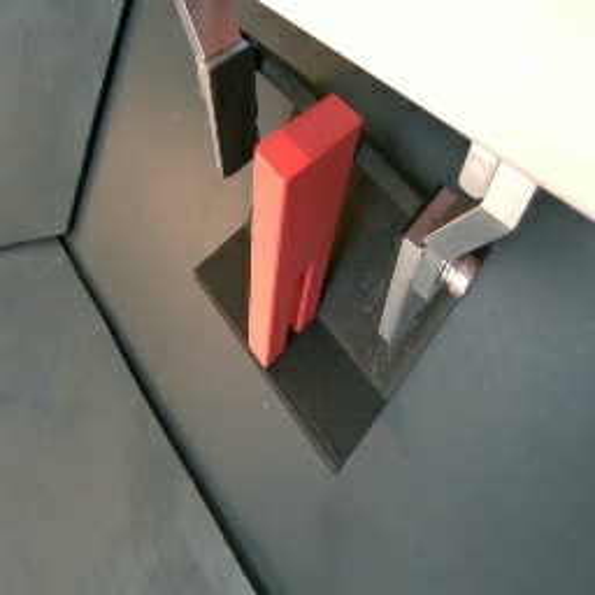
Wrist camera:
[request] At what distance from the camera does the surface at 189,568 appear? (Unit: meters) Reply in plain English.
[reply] The range from the camera to the surface at 189,568 is 0.258m.
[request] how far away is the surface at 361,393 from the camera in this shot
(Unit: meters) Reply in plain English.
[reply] The surface at 361,393 sits 0.196m from the camera.
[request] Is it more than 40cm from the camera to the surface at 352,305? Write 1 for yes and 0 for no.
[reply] 0
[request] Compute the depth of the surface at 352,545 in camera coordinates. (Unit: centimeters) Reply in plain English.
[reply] From the viewpoint of this photo, the surface at 352,545 is 22.2cm away.
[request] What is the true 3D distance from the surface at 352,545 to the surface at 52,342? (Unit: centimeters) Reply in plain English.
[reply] The segment joining the surface at 352,545 and the surface at 52,342 has a length of 28.0cm.
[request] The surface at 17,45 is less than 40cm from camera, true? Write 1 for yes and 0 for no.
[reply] 1
